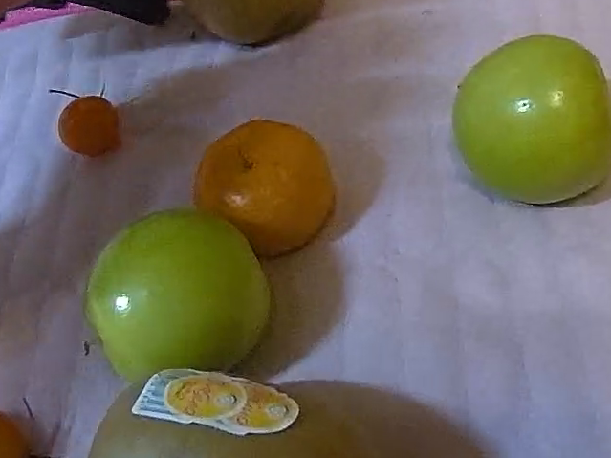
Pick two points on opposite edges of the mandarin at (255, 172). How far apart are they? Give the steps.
Real span: about 4.1 cm
Endpoints: (215, 140), (324, 227)
Span in the image = sqrt((324 - 215)^2 + (227 - 140)^2) = 139 px
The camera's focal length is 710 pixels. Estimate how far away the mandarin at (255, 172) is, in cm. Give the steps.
Distance from the camera = focal length * real span / span in the image = 710 * 4.1 / 139 = 20.9 cm
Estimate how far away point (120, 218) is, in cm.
23.4
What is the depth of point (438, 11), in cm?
25.0
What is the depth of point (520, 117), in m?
0.179
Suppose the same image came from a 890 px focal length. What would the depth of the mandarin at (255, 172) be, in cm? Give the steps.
Distance from the camera = focal length * real span / span in the image = 890 * 4.1 / 139 = 26.3 cm
